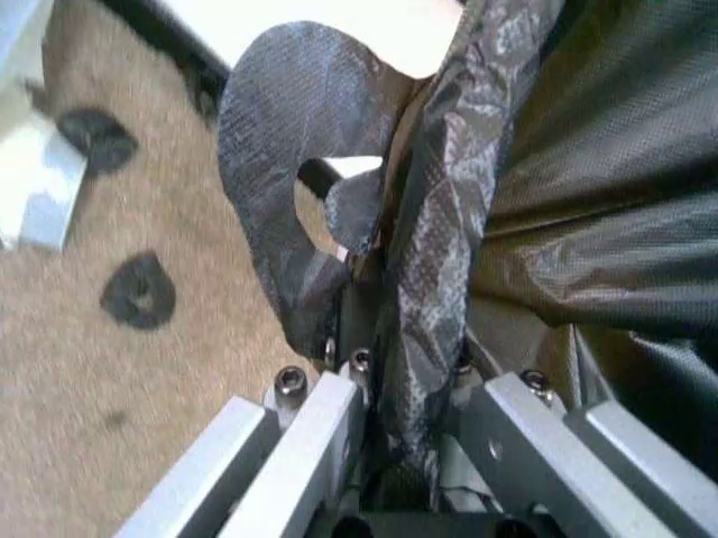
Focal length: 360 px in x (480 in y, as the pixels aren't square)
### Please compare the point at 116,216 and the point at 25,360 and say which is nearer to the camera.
The point at 25,360.

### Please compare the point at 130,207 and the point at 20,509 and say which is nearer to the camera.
The point at 20,509.

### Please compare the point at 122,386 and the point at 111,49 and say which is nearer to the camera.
The point at 122,386.

